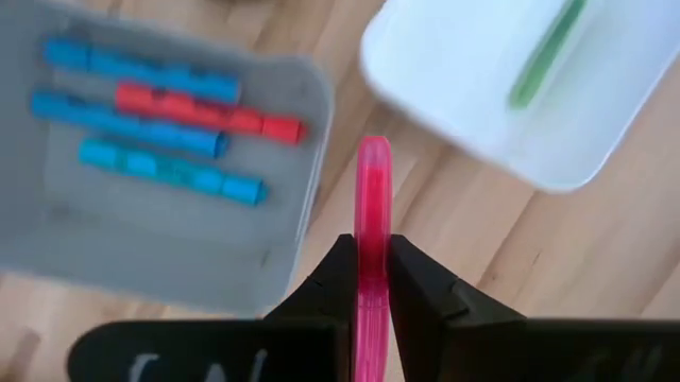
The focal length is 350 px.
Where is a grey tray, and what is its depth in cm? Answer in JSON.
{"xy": [159, 244], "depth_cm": 23.6}
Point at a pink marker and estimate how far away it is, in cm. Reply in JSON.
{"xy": [371, 244], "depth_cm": 10.0}
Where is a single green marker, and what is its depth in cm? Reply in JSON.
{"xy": [547, 53], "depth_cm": 23.9}
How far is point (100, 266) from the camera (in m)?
0.18
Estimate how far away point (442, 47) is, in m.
0.24
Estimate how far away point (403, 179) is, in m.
0.26
